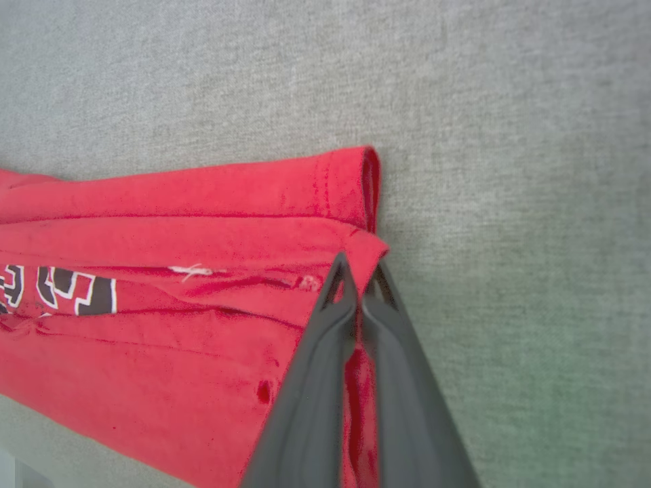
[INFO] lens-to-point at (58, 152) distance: 209 mm
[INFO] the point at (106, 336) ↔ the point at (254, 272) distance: 102 mm
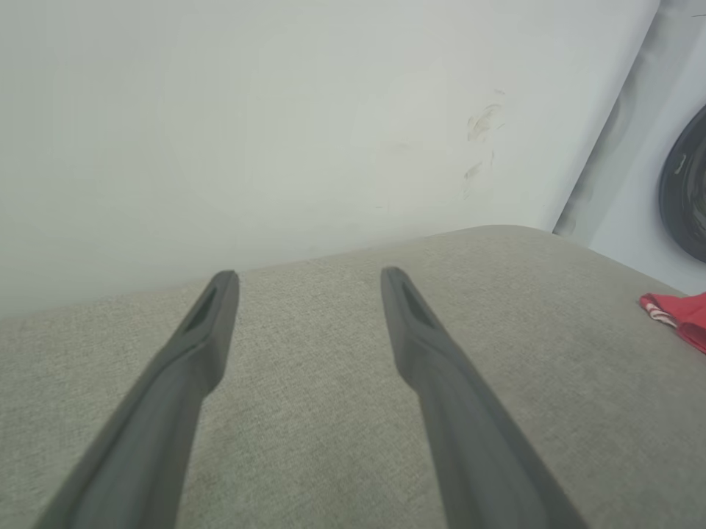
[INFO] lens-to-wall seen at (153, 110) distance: 342 mm
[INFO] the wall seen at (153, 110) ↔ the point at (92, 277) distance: 195 mm
